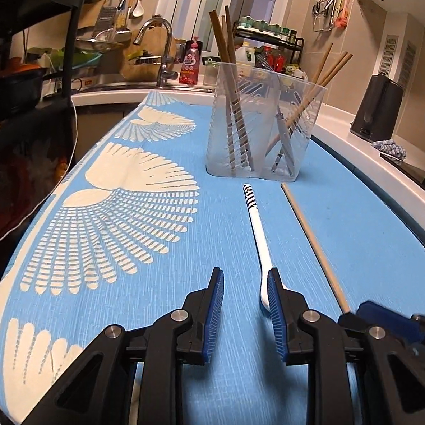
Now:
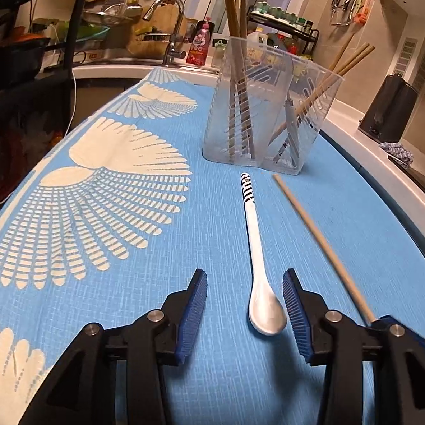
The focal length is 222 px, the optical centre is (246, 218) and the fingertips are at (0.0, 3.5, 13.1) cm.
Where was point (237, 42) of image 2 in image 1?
[228, 67]
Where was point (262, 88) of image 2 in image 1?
[255, 102]
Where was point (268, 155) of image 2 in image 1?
[266, 165]
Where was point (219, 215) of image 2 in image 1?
[228, 221]
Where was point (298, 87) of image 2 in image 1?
[289, 97]
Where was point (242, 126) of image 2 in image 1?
[240, 142]
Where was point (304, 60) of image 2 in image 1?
[292, 71]
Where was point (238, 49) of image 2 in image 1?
[229, 73]
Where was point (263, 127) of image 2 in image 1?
[259, 140]
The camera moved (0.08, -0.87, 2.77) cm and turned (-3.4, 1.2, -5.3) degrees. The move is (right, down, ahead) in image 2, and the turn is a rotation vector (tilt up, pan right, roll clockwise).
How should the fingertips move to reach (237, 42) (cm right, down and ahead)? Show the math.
Match in image 1: (228, 67)
Lens distortion: too large to triangulate
Depth by eye ≈ 17.8 cm
Right of the camera ≈ -0.9 cm
Down from the camera ≈ -18.5 cm
Offset = (right, down, depth) - fingertips = (-0.9, -18.5, 17.8) - (0.0, 3.5, 13.1) = (-0.9, -22.0, 4.7) cm
Between the fingers? no
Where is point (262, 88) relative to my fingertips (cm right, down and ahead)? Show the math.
Match in image 1: (255, 102)
Lens distortion: too large to triangulate
Depth by eye ≈ 22.0 cm
Right of the camera ≈ 1.8 cm
Down from the camera ≈ -14.8 cm
Offset = (right, down, depth) - fingertips = (1.8, -14.8, 22.0) - (0.0, 3.5, 13.1) = (1.8, -18.3, 8.9) cm
Between the fingers? no
